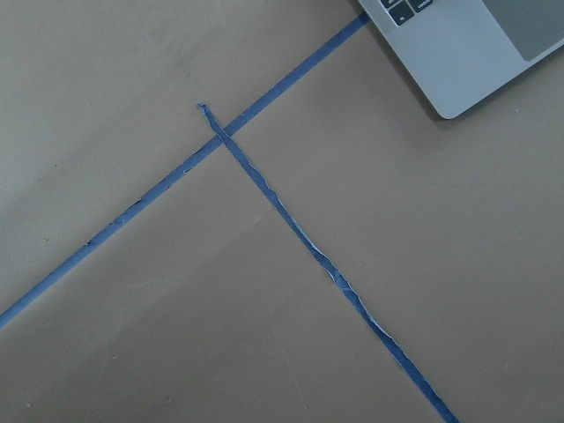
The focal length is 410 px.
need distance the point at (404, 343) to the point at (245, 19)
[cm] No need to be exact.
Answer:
The point at (404, 343) and the point at (245, 19) are 33 cm apart.
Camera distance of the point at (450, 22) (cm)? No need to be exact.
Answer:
From where the picture was taken, the point at (450, 22) is about 36 cm away.
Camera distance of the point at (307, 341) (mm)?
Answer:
The point at (307, 341) lies at roughly 373 mm from the camera.
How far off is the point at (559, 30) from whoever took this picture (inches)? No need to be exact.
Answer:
The point at (559, 30) sits 14 in from the camera.
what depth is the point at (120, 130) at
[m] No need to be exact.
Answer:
The camera is separated from the point at (120, 130) by 0.39 m.
